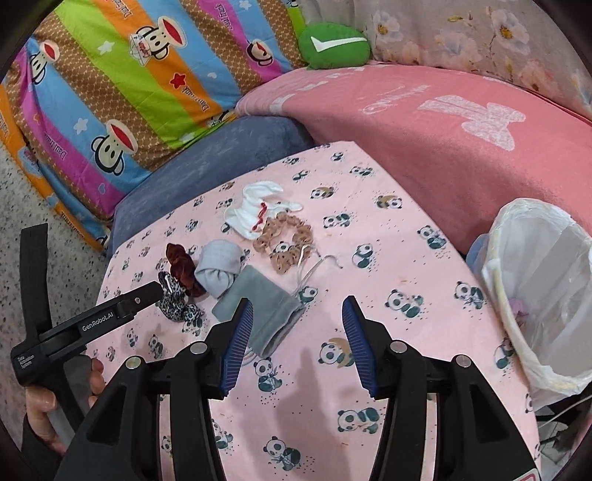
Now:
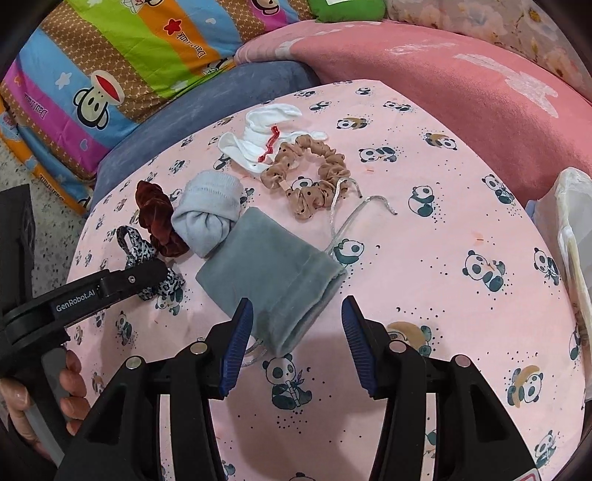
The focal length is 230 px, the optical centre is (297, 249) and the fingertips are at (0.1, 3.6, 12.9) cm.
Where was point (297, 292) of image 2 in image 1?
[274, 319]
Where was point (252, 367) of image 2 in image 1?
[247, 366]
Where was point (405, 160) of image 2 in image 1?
[356, 223]
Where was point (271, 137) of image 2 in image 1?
[261, 210]
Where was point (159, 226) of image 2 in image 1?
[186, 277]
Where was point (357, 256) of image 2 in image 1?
[313, 297]
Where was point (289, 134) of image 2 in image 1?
[274, 206]
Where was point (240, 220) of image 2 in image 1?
[240, 273]
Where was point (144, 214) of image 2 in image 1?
[174, 268]
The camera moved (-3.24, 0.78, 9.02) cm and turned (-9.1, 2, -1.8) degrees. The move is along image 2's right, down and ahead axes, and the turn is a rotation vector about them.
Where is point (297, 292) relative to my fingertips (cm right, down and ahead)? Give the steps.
In image 1: (274, 319)
Lens distortion: small
Without the rotation = (274, 319) rotated by (9.1, -2, 1.8) degrees = (265, 280)
Parallax in x = 265 - 297 = -32 px
Pixels from centre = 265 - 297 = -32 px
Depth = (focal length * move right - pixels from centre * move ahead) / parallax = (230 * (-3.24) - (-32) * 9.02) / (-32) = (-745.2 - (-288.64)) / (-32) = -456.56 / (-32) = 14.3 cm
Right of the camera = (x - centre x) * depth / focal length = (297 - 297) * 14.3 / 230 = 0.0 cm
Down from the camera = (y - centre y) * depth / focal length = (292 - 249) * 14.3 / 230 = 2.7 cm
Offset = (right, down, depth) - fingertips = (0.0, 2.7, 14.3) - (0.1, 3.6, 12.9) = (-0.1, -0.9, 1.4) cm
Would the fingertips close on that exact spot? maybe
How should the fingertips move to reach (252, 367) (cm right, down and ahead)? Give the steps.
In image 1: (247, 366)
Lens distortion: too large to triangulate
Estimated depth ≈ 12.9 cm
Right of the camera ≈ -2.8 cm
Down from the camera ≈ 7.5 cm
Offset = (right, down, depth) - fingertips = (-2.8, 7.5, 12.9) - (0.1, 3.6, 12.9) = (-2.9, 3.9, 0.0) cm
Would the fingertips close on that exact spot? no
